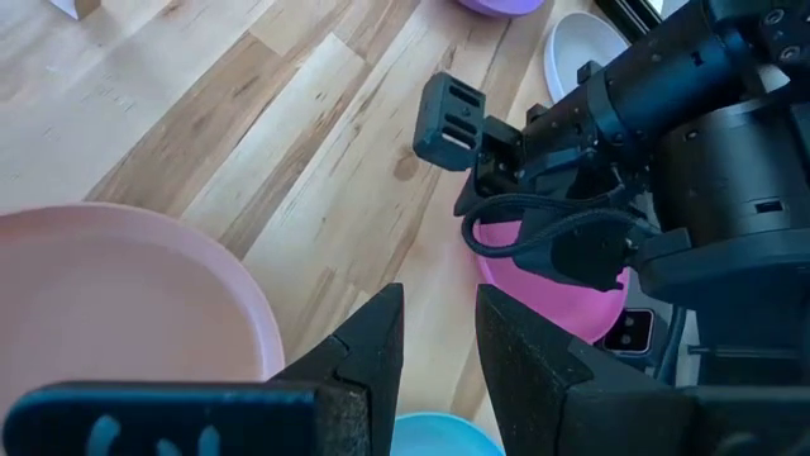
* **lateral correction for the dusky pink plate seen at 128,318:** 16.3 centimetres left
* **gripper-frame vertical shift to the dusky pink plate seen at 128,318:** 6.5 centimetres down
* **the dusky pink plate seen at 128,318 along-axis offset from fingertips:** 9.5 centimetres
